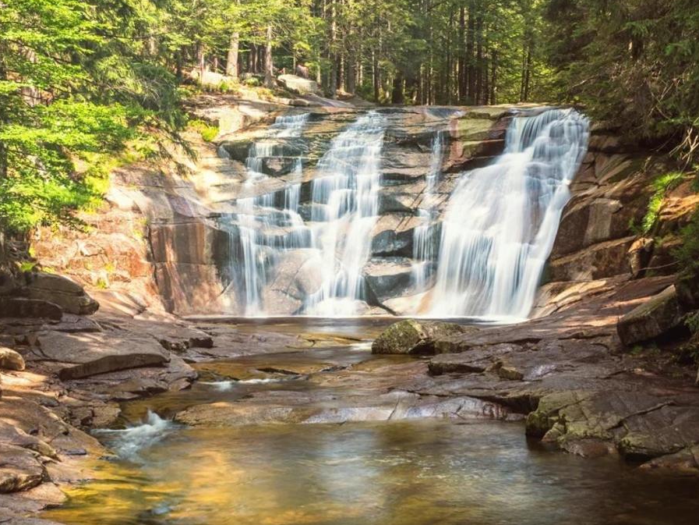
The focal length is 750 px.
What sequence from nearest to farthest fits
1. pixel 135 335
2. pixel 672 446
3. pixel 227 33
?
1. pixel 672 446
2. pixel 135 335
3. pixel 227 33

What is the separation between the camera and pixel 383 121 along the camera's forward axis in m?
28.6

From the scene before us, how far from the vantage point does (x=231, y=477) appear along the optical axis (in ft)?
27.1

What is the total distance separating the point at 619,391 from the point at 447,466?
269 cm

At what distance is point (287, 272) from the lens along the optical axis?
23.9 metres

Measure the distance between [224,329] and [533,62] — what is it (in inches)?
1110

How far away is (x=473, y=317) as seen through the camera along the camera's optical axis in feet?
67.3

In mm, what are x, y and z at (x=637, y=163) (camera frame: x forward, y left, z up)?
(19526, -7426, 2563)

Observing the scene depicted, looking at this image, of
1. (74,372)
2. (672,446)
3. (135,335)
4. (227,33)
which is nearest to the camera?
(672,446)

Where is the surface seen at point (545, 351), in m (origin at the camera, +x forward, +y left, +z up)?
(12.55, -3.24, -1.46)

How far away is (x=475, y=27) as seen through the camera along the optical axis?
39759 mm

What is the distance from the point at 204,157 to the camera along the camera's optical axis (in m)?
27.4

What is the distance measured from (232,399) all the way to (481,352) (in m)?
4.45

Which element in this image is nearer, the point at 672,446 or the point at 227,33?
the point at 672,446

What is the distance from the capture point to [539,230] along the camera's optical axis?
21.4 meters

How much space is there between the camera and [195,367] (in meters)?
14.4

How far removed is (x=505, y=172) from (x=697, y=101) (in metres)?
15.2

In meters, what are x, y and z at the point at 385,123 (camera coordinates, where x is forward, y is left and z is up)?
(28.36, -1.35, 5.26)

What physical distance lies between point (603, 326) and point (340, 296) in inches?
440

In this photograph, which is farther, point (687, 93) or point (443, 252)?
point (443, 252)

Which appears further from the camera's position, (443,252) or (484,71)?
(484,71)

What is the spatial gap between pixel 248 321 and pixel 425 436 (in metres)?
12.7

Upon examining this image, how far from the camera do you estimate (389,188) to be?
25356 millimetres
